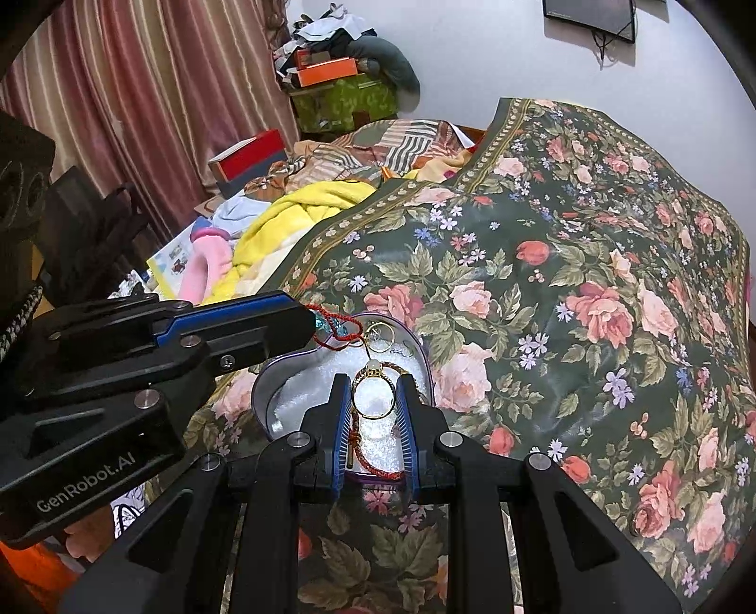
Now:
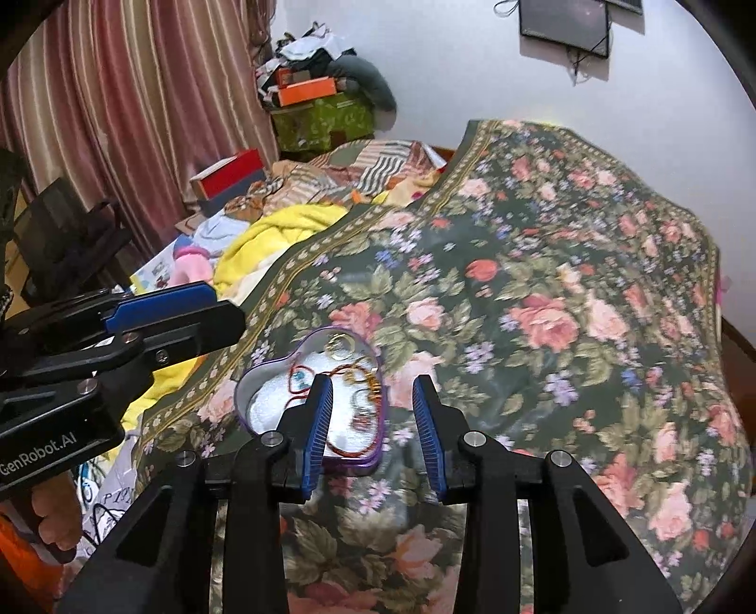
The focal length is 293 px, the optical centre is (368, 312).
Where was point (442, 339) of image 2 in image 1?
[493, 329]
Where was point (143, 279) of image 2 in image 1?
[161, 262]
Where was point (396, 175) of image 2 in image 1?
[423, 155]
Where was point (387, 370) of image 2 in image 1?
[433, 364]
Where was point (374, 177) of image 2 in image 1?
[400, 156]
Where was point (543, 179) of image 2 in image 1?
[579, 161]
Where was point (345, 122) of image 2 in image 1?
[367, 103]
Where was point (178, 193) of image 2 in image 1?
[197, 176]
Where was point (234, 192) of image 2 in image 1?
[254, 173]
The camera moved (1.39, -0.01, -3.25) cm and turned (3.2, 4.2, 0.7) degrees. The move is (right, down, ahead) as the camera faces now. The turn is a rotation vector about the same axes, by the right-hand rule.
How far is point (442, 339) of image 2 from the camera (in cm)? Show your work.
Same point in image 1: (493, 329)
Lens distortion: too large to triangulate
Depth ~ 23.6 cm
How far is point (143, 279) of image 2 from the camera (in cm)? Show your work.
Same point in image 1: (161, 262)
Lens distortion: too large to triangulate
Depth ~ 67.4 cm
